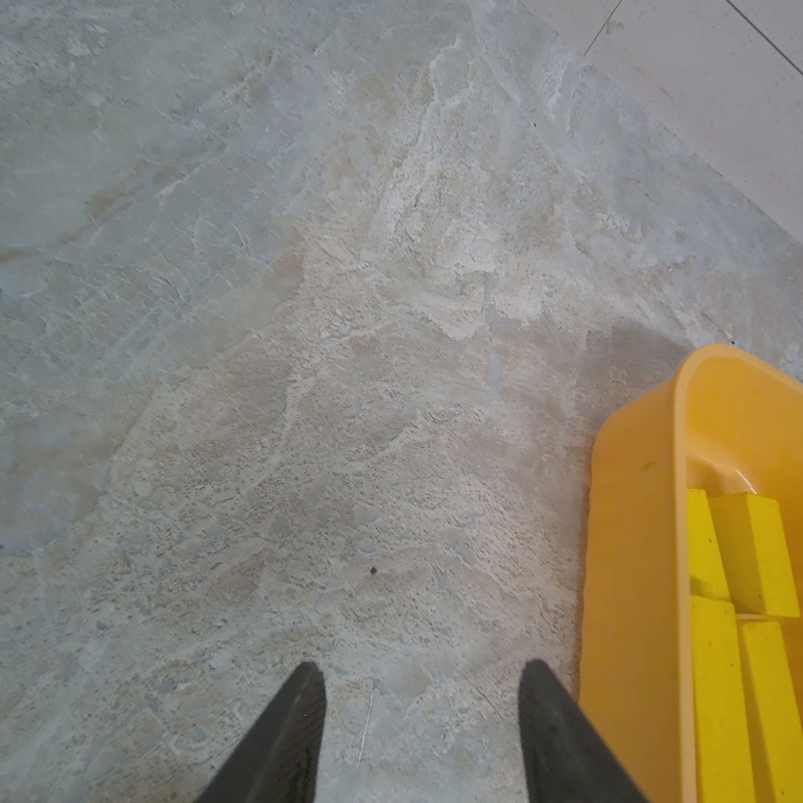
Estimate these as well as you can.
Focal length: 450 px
**To grab the orange-yellow tub at (730, 430), should the gripper move toward the left or right side of the image? Format: JSON**
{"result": "right"}

**Moving sideways, through which edge could the matte yellow block at (703, 545) leave the frame after the shorter trip: right or left? Format: JSON**
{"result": "right"}

**If this image is rotated 90 degrees clockwise, would the matte yellow block at (703, 545) end up below or above the gripper? Format: JSON**
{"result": "below"}

